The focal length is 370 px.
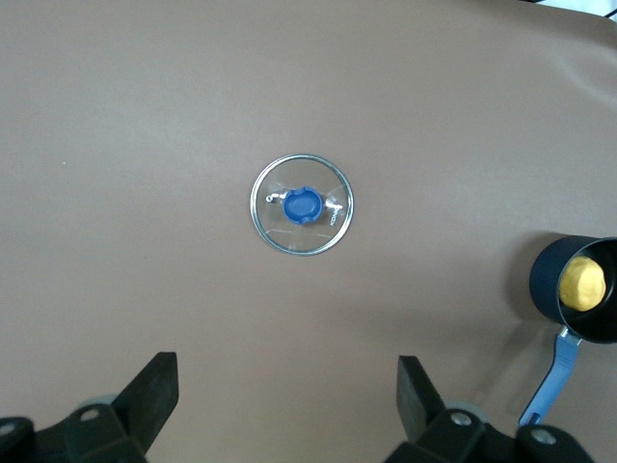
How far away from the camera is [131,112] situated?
0.61 m

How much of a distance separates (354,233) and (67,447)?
1.863ft

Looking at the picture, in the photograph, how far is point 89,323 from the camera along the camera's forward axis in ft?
2.10

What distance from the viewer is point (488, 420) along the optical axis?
0.68 metres

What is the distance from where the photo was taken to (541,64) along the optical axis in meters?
0.63

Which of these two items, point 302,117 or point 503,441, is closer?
point 503,441

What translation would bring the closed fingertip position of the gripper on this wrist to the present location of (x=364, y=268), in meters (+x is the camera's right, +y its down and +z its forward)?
(0.103, -0.005, 0.484)

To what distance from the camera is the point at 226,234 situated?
2.086ft

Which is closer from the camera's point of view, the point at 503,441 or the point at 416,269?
the point at 503,441

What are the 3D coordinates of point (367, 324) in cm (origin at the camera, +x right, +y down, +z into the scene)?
(9.9, 15.6, 65.7)

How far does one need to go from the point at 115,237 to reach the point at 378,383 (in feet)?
1.72

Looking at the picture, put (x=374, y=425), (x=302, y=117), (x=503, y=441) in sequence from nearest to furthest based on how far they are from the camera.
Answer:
1. (x=503, y=441)
2. (x=302, y=117)
3. (x=374, y=425)

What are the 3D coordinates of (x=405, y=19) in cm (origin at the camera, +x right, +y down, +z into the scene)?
(15.6, -35.8, 61.4)

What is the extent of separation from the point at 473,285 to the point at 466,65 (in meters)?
0.38

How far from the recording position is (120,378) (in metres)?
0.65

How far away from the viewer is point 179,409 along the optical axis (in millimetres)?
660

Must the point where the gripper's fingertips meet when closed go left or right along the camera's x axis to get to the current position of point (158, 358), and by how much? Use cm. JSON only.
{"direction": "left", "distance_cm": 4.8}

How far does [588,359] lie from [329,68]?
69.4 centimetres

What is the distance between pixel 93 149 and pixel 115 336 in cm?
31.9

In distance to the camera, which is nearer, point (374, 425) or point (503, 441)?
point (503, 441)

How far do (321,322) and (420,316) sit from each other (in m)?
0.18

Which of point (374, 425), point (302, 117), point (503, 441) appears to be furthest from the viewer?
point (374, 425)

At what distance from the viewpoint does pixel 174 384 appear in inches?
5.91

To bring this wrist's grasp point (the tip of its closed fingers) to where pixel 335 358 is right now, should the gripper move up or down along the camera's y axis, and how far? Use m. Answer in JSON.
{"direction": "down", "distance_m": 0.155}

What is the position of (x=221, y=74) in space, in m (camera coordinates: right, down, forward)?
(-0.149, -0.265, 0.613)

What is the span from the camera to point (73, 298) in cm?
63.6

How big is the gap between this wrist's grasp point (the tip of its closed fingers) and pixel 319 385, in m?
0.54
